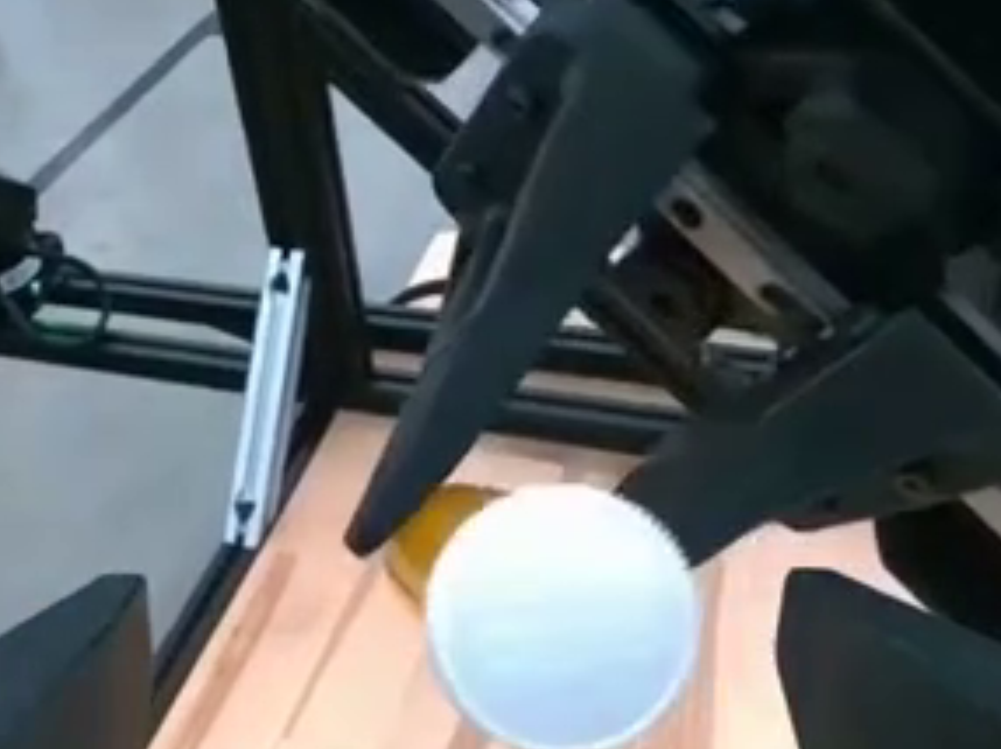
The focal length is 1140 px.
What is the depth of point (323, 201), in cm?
54.3
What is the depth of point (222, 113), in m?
2.643
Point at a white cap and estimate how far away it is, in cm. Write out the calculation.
Location: (558, 617)
Endpoints: (466, 524), (659, 717)
Apparent span = sqrt((659 - 466)**2 + (717 - 524)**2) = 273 px
Physical span ~ 2.7 cm
Distance = focal length * physical span / apparent span = 1140 * 2.7 / 273 = 11.3 cm
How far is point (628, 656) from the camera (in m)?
0.112
